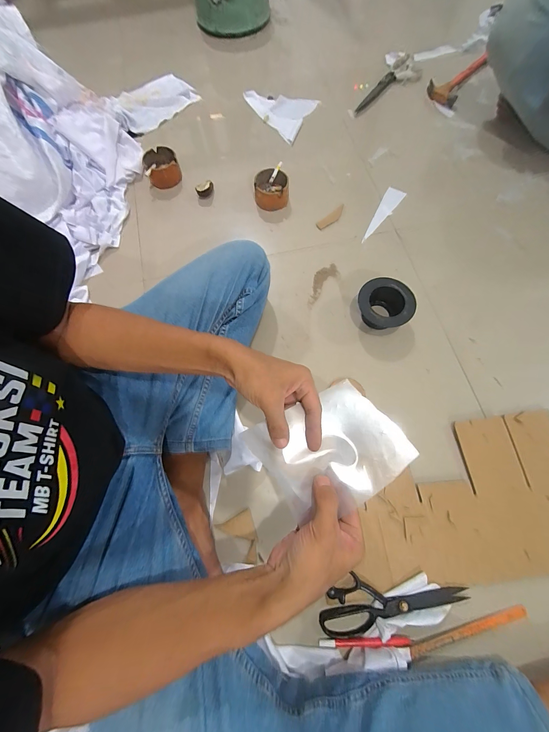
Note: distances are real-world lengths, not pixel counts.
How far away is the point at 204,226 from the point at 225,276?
12.10 inches

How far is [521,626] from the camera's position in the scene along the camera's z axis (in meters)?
0.419

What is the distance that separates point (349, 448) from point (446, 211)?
687mm

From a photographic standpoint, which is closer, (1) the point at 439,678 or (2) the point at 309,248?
(1) the point at 439,678

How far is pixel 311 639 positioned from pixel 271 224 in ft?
2.692

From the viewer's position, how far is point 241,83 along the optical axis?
1096mm

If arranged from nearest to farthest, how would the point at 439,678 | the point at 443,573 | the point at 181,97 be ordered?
the point at 439,678 < the point at 443,573 < the point at 181,97

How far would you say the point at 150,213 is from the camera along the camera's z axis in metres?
0.716

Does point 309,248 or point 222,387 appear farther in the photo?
point 309,248

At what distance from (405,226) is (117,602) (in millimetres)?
854

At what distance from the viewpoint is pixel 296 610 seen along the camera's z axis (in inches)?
10.06

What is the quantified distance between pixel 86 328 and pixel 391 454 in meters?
0.389

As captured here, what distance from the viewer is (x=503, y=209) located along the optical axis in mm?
701

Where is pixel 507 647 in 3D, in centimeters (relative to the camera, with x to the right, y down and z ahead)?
(34.1, 41.3, 40.9)

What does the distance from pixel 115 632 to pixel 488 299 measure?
0.798 meters

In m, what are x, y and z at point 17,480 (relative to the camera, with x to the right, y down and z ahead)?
(-0.253, 0.112, 0.267)

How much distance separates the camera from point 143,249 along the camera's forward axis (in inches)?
26.37

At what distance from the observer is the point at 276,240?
68.7 centimetres

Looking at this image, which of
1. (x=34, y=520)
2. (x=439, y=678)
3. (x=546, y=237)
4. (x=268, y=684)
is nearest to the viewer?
(x=34, y=520)

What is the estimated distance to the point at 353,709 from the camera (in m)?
0.330

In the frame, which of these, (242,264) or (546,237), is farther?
(546,237)

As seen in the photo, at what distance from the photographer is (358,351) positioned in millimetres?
582

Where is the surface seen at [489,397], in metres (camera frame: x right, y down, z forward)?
(0.417, 0.062, 0.552)
